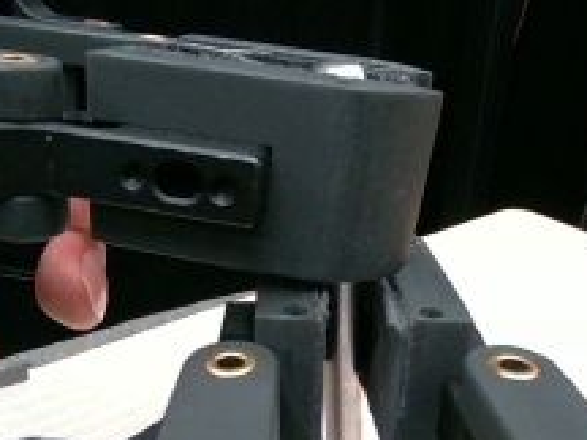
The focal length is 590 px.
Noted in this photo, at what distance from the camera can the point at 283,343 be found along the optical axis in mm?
86

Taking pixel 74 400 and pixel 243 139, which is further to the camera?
pixel 74 400

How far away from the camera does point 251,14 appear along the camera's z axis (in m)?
1.17

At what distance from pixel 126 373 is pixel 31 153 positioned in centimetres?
35.6

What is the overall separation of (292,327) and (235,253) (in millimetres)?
22

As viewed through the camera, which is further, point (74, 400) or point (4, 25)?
point (74, 400)

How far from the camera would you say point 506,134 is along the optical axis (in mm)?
1469

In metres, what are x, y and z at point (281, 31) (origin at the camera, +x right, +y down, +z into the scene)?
(-0.025, -0.378, 1.209)

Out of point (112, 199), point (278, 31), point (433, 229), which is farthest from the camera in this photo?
point (433, 229)

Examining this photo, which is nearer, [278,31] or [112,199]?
[112,199]

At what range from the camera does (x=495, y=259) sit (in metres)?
0.53

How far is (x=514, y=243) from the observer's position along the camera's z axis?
559 mm

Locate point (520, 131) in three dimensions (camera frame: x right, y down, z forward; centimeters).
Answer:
(54.8, -21.2, 144.3)

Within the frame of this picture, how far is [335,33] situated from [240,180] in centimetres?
127.5

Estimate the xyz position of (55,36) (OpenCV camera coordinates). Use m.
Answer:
(-0.036, -0.028, 0.091)

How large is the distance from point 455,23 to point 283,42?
1.451 feet

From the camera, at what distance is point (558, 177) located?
4.635 ft

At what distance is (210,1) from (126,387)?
907mm

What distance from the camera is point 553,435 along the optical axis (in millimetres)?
68

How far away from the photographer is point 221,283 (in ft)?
4.43

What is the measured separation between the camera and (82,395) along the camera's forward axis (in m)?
0.37

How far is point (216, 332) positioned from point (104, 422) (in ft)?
0.36

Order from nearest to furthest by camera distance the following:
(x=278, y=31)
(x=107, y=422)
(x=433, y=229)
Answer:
(x=107, y=422) < (x=278, y=31) < (x=433, y=229)
